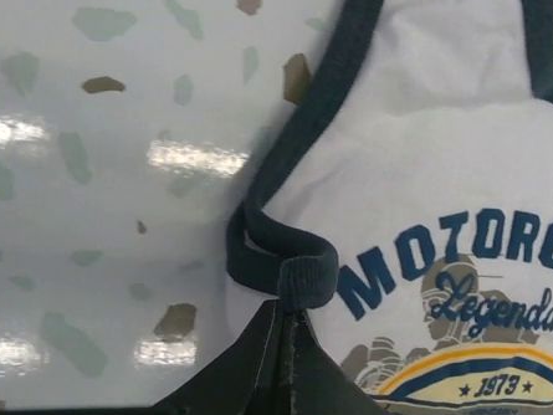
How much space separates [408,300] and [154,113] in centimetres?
14.5

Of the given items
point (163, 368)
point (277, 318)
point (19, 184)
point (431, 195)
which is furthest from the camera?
point (431, 195)

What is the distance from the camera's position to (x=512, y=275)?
0.254 metres

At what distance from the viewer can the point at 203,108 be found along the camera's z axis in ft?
0.640

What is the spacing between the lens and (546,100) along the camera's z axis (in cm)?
24.7

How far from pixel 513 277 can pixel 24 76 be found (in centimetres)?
24.5

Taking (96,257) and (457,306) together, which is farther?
(457,306)

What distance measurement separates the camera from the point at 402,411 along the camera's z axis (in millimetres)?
240

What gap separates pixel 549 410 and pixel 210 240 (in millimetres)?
233

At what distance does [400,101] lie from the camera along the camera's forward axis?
0.726ft

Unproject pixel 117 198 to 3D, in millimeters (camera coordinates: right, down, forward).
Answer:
(-60, -3, 189)

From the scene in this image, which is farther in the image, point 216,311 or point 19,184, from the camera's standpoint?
point 216,311

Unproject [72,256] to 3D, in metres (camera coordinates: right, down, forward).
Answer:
(-0.076, 0.019, 0.186)

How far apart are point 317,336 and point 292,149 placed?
3.38 inches

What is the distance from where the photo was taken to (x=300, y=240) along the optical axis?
186 millimetres

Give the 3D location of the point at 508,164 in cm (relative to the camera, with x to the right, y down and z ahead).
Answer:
(12.1, -2.2, 24.4)

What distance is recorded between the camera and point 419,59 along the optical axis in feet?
0.728

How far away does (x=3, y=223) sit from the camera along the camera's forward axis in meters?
0.178

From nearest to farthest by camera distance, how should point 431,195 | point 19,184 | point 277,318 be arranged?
point 277,318 → point 19,184 → point 431,195

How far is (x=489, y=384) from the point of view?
25.7cm

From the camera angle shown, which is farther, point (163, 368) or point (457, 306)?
point (457, 306)

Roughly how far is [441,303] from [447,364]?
0.035 m
